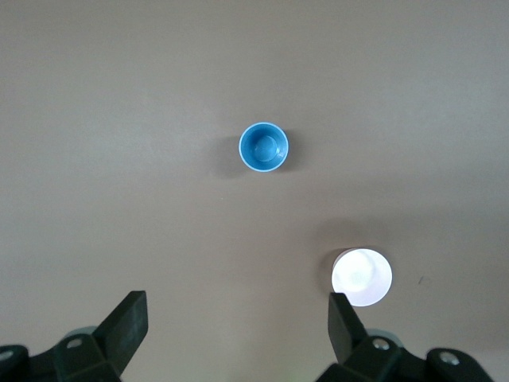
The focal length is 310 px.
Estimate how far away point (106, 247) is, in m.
0.65
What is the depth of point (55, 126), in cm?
62.0
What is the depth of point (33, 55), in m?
0.60
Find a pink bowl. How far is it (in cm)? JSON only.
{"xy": [362, 277], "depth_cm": 63.9}
